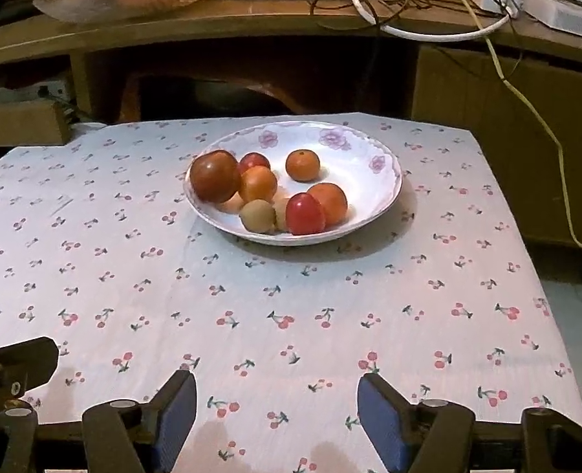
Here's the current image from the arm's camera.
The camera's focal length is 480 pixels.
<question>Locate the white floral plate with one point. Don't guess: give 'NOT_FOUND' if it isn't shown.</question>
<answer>366,154</answer>
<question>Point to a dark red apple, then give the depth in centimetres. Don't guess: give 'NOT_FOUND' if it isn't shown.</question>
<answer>215,176, 37.0 cm</answer>
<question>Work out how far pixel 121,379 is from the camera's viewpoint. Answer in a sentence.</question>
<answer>I'd estimate 27.7 cm.</answer>
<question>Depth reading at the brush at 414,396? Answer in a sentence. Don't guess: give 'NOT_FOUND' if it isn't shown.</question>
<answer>NOT_FOUND</answer>
